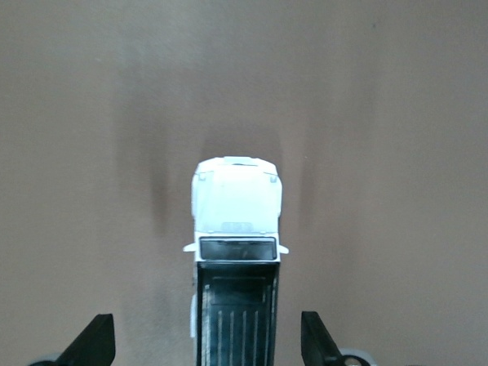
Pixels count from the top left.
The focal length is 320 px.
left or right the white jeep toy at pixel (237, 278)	right
